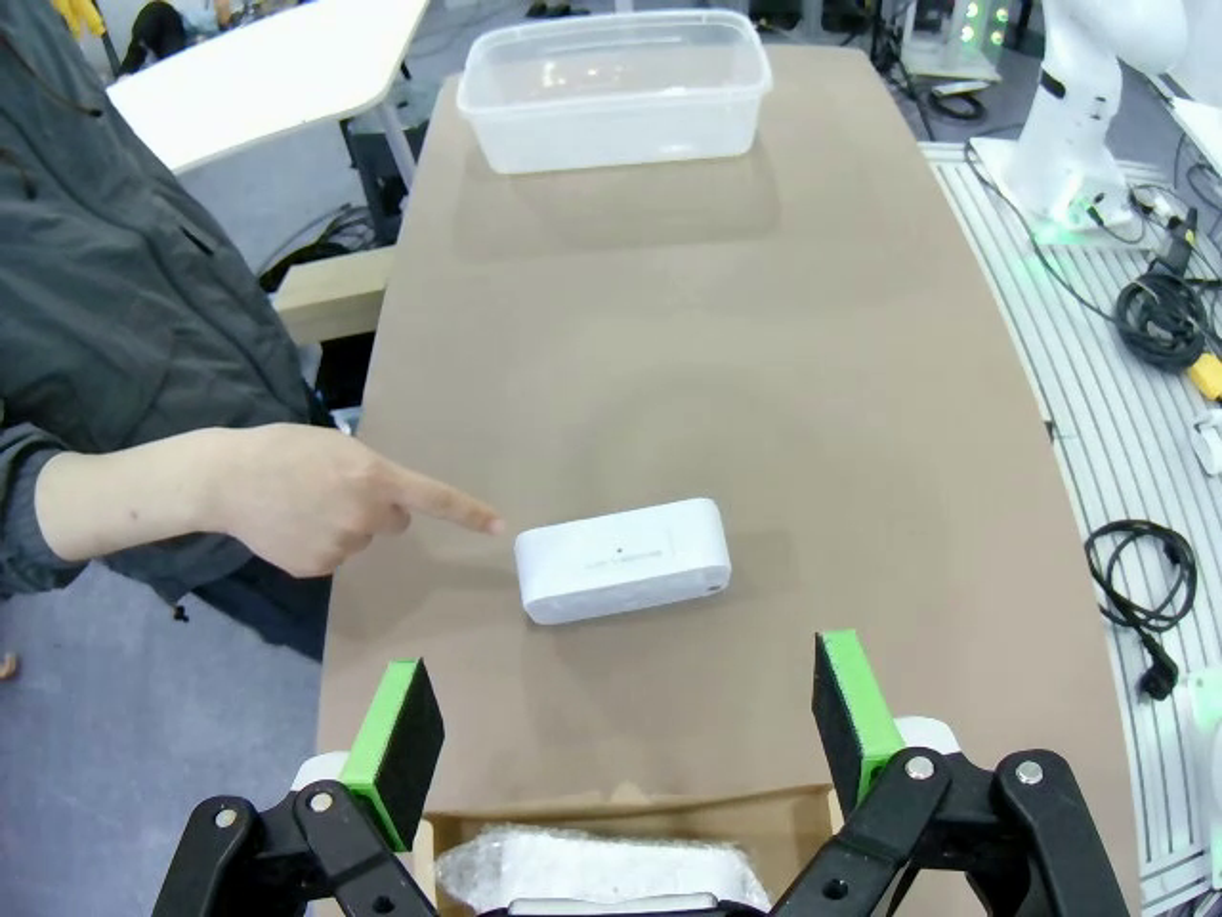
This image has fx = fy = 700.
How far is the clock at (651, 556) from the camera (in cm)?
43.8
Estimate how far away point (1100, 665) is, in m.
0.420
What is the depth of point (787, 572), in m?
0.485
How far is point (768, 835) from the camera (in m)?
0.401
